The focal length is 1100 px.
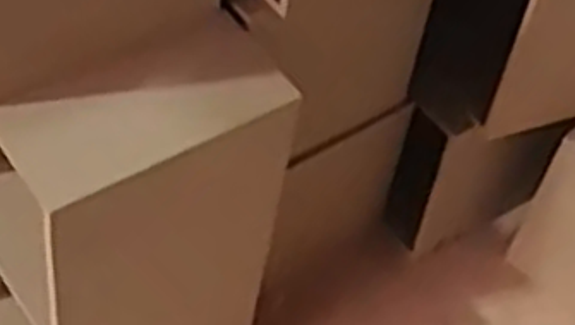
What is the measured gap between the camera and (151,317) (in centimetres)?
48.3

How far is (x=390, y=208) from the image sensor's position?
0.632 metres

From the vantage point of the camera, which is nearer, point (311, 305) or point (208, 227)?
point (208, 227)

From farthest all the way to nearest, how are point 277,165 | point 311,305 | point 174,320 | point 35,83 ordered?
point 311,305 → point 174,320 → point 277,165 → point 35,83

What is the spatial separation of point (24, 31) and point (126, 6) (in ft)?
0.132

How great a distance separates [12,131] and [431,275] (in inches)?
12.41

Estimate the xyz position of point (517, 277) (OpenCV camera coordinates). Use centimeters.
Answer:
(13.1, 6.6, 64.2)

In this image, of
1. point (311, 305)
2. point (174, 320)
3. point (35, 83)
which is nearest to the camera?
point (35, 83)

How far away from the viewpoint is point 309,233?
0.627 meters

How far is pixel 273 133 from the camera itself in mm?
427

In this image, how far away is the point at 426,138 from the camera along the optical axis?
1.909 feet

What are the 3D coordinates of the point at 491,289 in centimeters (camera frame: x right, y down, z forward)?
(11.6, 7.3, 63.6)

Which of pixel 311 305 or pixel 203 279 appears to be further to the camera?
pixel 311 305

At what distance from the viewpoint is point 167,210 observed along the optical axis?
42.0 cm

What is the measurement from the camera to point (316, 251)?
0.627 m

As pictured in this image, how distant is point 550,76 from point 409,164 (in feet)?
0.338

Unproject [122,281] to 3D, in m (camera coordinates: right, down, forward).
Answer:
(-0.067, 0.048, 0.443)

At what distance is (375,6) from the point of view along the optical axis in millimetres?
478

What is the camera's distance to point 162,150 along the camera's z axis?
39.3 centimetres

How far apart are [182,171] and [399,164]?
0.227m

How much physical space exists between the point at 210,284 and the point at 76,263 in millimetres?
100

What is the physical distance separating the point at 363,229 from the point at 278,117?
0.745 ft

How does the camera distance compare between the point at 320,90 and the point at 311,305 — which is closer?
the point at 320,90
